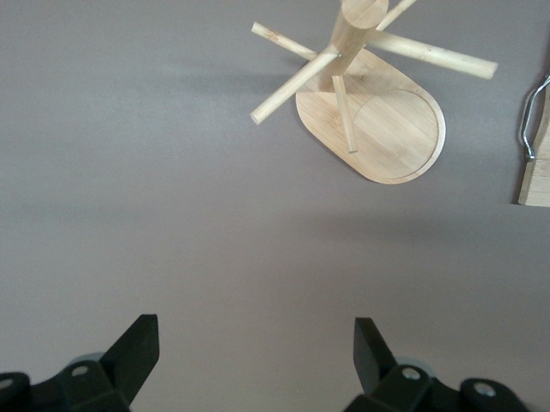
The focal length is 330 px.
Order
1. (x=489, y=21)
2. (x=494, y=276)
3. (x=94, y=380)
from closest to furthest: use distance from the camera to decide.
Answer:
(x=94, y=380)
(x=489, y=21)
(x=494, y=276)

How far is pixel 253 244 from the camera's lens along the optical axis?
20.24 inches

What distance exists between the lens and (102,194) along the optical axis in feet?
1.672

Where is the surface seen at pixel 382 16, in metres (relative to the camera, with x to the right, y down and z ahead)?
(0.056, -0.103, 0.177)

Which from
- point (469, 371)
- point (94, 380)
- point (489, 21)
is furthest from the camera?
point (469, 371)

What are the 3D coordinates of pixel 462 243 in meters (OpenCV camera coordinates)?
(0.277, 0.050, 0.495)

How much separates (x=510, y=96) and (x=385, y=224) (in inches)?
9.42

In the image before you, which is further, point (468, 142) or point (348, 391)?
point (348, 391)

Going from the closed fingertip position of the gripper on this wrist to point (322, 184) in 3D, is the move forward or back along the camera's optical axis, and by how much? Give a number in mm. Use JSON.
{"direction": "forward", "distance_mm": 323}

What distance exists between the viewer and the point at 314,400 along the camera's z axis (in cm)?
57.2

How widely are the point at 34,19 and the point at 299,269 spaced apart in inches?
20.41

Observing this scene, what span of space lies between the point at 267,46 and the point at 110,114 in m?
0.246

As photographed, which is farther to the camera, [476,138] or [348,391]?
[348,391]

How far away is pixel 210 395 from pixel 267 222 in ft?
1.091

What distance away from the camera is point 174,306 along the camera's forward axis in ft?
1.792

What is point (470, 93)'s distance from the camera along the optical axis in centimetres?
44.9

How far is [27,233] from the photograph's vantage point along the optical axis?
53.1cm

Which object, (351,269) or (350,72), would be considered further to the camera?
(351,269)

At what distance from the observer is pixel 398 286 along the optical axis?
20.31 inches

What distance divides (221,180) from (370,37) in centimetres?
33.2

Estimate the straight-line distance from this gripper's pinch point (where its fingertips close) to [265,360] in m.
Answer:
0.440

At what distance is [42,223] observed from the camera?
526 millimetres

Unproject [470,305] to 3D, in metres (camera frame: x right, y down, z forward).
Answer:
(0.302, 0.151, 0.517)

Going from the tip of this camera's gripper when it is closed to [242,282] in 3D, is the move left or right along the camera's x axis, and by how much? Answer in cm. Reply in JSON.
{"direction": "left", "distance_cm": 4.5}

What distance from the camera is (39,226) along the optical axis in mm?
528

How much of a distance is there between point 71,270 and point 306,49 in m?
0.498

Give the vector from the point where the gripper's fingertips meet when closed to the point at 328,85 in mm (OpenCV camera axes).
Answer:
(74, -217, 248)
